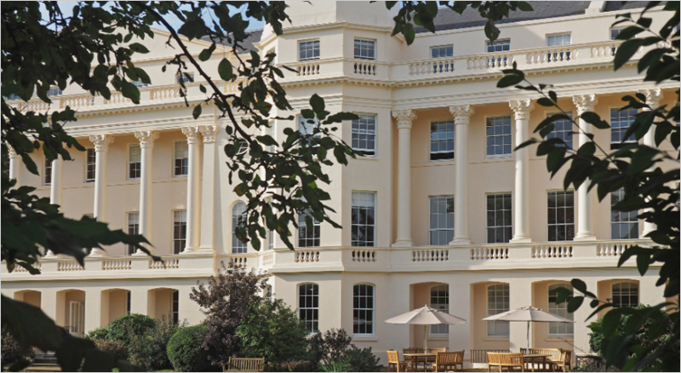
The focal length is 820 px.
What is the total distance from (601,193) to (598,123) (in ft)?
1.06

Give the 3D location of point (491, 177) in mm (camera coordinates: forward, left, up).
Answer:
(35188, -6462, 382)

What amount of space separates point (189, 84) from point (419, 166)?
1252cm

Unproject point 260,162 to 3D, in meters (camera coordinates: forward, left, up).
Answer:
(6.25, 0.61, 0.18)

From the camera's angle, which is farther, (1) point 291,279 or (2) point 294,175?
(1) point 291,279

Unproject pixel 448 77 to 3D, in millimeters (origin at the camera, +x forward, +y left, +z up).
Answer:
(34531, -4520, 4591)

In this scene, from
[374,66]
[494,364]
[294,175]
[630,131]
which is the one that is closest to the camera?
[630,131]

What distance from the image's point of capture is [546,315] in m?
29.7

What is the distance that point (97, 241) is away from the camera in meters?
2.68

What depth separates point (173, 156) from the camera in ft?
137

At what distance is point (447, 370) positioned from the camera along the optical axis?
30.1 meters

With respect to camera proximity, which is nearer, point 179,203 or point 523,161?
point 523,161

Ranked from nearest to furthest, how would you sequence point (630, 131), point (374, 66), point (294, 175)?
1. point (630, 131)
2. point (294, 175)
3. point (374, 66)

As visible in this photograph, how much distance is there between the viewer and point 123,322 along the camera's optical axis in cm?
3653

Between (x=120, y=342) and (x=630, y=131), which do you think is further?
(x=120, y=342)

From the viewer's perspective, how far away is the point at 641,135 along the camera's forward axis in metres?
3.49

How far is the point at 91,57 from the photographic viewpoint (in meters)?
6.11

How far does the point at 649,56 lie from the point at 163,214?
3906cm

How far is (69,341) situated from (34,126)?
325 centimetres

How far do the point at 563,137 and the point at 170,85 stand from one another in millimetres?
18833

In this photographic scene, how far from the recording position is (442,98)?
34.9m

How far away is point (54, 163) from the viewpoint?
4159 centimetres

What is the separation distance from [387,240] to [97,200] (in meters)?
15.1
